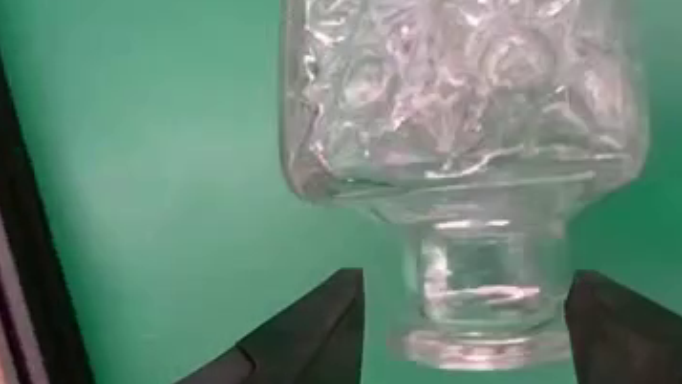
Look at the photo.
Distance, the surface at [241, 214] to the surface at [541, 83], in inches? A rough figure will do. 5 inches
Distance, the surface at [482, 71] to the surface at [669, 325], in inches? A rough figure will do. 2 inches
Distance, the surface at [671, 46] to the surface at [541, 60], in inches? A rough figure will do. 3 inches
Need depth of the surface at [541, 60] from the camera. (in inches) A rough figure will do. 4 inches
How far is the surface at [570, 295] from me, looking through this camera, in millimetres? 91 millimetres
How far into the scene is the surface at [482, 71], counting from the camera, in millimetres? 100 millimetres
